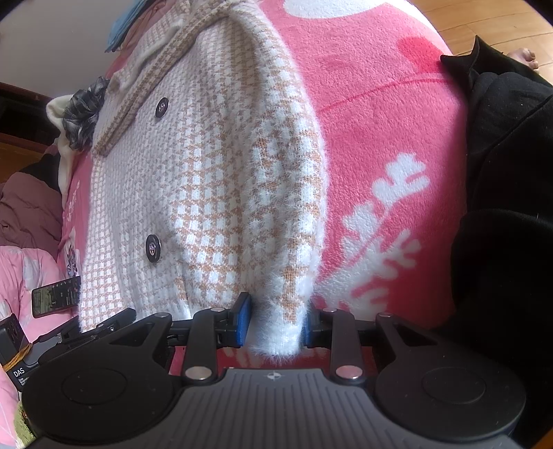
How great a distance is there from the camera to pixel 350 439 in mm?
37

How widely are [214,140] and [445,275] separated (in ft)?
0.648

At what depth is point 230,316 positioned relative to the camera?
0.331 ft

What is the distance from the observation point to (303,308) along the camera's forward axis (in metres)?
0.117

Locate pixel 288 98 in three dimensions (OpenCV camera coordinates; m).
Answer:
(0.009, -0.088, 0.145)

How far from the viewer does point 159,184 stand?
23.6 cm

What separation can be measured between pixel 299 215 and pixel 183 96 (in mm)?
223

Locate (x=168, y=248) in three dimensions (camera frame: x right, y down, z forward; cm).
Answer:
(-9.1, 0.8, 21.2)

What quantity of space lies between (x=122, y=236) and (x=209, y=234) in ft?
0.560

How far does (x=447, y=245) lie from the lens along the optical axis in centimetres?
11.4

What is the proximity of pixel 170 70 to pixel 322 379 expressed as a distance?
0.396 metres

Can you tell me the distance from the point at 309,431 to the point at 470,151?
0.144 m

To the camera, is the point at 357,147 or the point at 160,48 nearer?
the point at 357,147

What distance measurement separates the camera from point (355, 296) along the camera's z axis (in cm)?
13.8

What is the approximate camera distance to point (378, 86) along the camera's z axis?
5.66 inches

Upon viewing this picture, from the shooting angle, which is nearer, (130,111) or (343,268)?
(343,268)

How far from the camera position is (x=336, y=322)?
0.285 feet

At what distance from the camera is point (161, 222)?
0.222m

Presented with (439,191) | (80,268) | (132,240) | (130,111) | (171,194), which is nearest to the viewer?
(439,191)

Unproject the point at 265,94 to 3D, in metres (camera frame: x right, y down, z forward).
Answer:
(-0.005, -0.097, 0.154)

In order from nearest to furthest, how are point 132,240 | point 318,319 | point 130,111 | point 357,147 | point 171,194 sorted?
point 318,319
point 357,147
point 171,194
point 132,240
point 130,111

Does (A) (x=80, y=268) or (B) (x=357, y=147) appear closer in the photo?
(B) (x=357, y=147)

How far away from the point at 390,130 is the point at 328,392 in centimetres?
14.5
